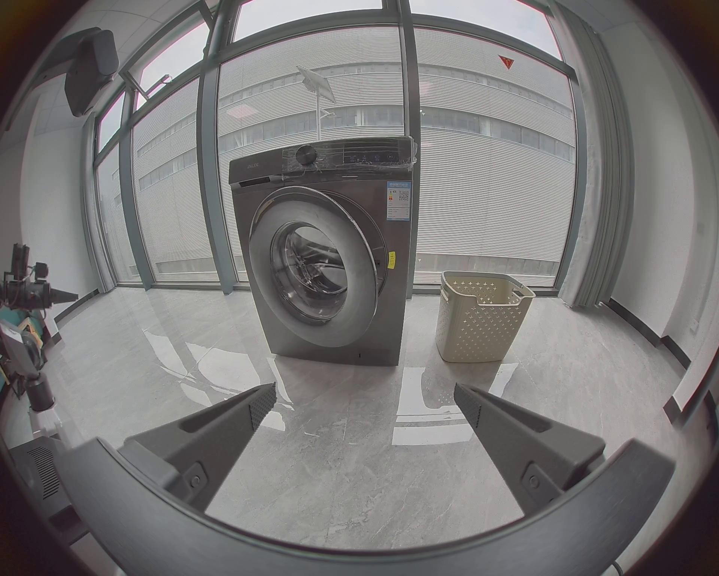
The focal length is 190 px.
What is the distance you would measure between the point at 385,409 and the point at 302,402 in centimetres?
30.2

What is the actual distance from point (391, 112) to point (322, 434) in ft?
5.49

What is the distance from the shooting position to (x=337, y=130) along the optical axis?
1.04 meters

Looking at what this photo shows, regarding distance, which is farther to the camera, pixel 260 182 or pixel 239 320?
pixel 239 320

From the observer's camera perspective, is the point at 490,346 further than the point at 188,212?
No

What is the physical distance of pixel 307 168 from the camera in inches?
19.23

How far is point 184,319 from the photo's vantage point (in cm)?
111.5

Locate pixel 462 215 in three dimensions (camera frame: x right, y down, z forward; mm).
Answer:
(691, -489, 1183)

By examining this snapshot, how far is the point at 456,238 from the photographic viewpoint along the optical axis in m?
1.26

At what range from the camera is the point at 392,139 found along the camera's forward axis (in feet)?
1.45

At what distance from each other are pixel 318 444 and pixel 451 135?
1.65m

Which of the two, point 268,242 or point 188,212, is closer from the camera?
point 268,242

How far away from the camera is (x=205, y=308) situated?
1.27 m

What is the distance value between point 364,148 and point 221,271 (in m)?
1.50

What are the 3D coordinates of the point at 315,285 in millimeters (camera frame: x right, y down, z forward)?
(-165, -6, 700)

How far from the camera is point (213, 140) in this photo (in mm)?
1040

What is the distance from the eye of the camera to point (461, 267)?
136.1 centimetres

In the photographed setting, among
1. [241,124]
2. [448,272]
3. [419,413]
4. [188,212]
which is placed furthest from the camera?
[188,212]

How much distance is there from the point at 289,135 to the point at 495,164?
1.39 metres

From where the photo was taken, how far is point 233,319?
113.8 cm

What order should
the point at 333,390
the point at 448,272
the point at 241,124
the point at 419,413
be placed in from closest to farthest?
1. the point at 419,413
2. the point at 333,390
3. the point at 448,272
4. the point at 241,124

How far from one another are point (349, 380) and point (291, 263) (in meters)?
0.51

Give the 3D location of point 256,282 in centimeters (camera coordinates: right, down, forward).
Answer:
(-39.3, -1.7, 68.5)
